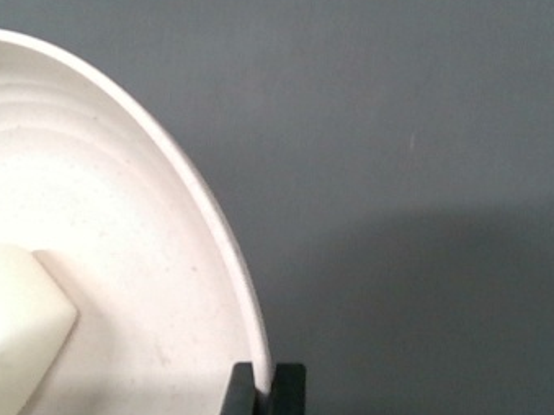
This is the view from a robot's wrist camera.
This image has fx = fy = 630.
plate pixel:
x=15, y=169
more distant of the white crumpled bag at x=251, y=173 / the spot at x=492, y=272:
Not visible.
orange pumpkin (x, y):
Can't see any orange pumpkin.
